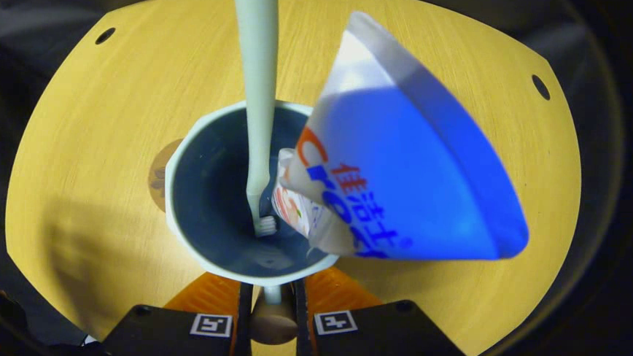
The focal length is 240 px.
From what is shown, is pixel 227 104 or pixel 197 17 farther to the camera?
pixel 197 17

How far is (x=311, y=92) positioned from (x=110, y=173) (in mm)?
250

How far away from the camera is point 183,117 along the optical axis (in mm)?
207

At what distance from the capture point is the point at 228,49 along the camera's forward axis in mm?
227

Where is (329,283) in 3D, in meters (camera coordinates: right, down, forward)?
(0.008, 0.055, 0.099)

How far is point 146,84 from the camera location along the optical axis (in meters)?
0.215

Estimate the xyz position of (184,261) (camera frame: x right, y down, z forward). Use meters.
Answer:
(-0.117, 0.093, 0.180)

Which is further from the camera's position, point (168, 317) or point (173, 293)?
point (173, 293)

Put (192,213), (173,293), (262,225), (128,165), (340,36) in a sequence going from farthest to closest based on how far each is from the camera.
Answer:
(340,36) → (128,165) → (173,293) → (262,225) → (192,213)

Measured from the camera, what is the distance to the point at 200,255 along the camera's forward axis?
72 mm

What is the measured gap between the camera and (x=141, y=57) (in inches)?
8.87

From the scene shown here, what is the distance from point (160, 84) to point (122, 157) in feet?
0.366

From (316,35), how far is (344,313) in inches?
11.61

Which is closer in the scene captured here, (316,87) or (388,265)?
(388,265)

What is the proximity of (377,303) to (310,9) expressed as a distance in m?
0.359

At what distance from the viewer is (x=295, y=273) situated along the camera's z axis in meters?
0.080

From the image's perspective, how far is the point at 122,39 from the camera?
0.238 m

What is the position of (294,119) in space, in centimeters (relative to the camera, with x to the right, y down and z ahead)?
(-0.8, -2.6, 8.8)

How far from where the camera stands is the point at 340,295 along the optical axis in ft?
0.293

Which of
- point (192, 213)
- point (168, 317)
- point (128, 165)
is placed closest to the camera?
point (168, 317)

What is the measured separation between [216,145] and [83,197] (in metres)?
0.262

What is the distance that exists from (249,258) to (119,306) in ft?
0.790

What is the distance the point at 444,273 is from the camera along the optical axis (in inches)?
7.22
